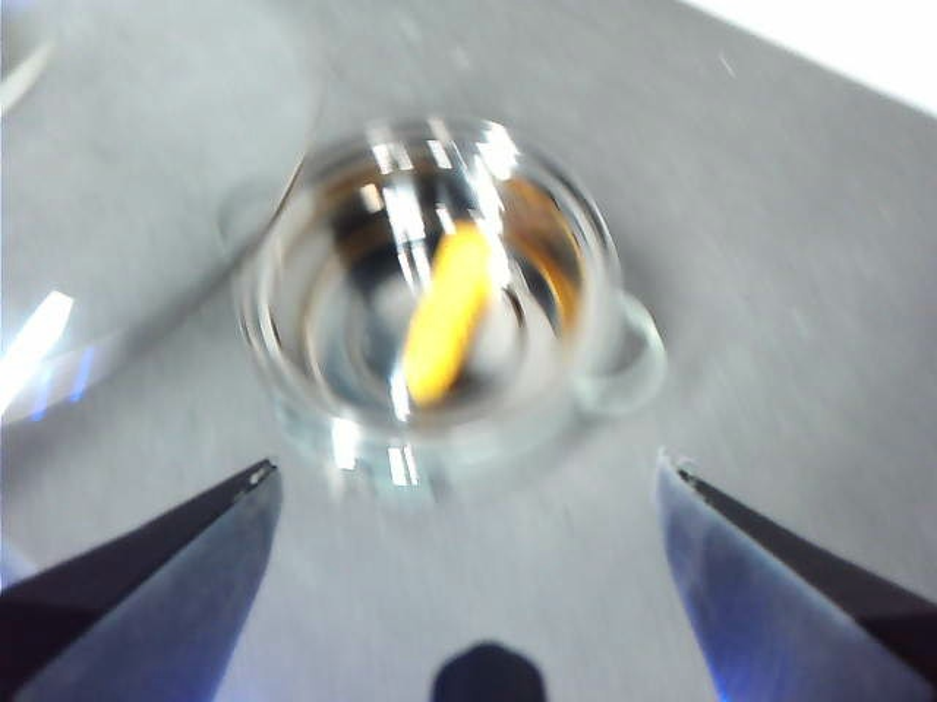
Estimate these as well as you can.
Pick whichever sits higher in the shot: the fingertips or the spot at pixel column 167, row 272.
the spot at pixel column 167, row 272
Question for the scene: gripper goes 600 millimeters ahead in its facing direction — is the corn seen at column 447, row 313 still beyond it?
nope
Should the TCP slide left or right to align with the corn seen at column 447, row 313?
left
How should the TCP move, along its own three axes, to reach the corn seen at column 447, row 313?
23 millimeters left, 69 millimeters down and 325 millimeters forward
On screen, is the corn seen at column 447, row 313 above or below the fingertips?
above
